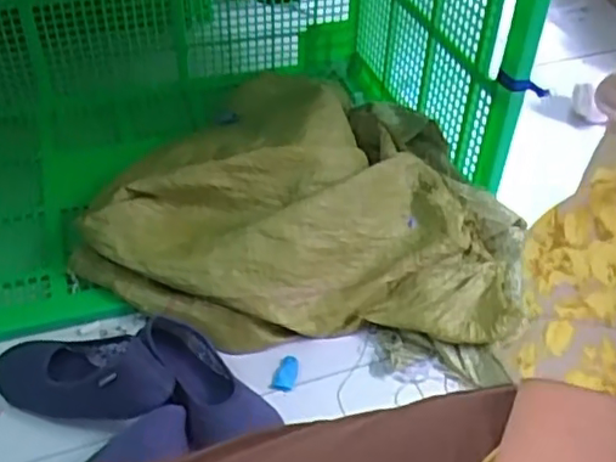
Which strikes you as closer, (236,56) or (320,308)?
(320,308)

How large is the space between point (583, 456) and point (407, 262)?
2.569ft

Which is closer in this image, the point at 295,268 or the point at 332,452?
the point at 332,452

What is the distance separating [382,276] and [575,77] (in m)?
0.929

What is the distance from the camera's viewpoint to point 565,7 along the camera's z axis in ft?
6.006

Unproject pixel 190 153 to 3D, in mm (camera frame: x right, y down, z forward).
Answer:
(-175, -114, 1055)

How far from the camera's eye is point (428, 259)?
1.015 meters

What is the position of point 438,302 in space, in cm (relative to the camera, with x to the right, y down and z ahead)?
(17.7, 9.7, 97.9)

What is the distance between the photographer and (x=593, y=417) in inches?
9.49

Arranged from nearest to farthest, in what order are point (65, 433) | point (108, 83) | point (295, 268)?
point (65, 433)
point (295, 268)
point (108, 83)

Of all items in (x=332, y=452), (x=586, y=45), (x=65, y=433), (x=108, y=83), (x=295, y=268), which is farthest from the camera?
(x=586, y=45)

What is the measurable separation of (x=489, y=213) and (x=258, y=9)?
632 mm

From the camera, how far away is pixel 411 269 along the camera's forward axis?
3.321ft

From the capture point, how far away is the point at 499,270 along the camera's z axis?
1024mm

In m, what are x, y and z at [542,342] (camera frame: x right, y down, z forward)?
(0.090, 0.043, 0.277)

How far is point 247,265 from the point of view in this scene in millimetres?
957

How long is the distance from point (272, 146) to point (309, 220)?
11.9cm

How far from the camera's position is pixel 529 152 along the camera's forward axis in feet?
4.968

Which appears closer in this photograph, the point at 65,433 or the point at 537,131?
the point at 65,433

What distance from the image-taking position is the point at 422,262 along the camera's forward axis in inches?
39.90

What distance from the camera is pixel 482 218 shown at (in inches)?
42.09

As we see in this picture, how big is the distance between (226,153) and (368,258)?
0.262 m

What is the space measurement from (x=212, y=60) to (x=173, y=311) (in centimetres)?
63.1
